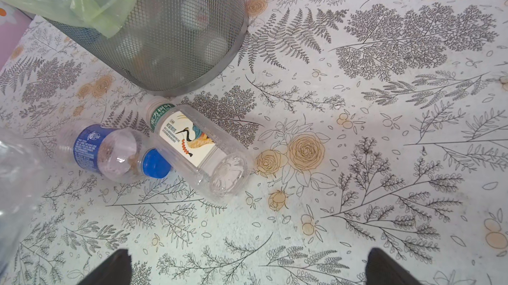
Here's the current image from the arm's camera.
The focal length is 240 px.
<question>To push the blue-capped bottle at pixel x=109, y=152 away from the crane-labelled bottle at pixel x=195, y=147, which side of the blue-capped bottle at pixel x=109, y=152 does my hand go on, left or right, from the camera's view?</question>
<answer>right</answer>
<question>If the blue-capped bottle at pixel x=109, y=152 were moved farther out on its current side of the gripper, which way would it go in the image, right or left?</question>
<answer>left</answer>
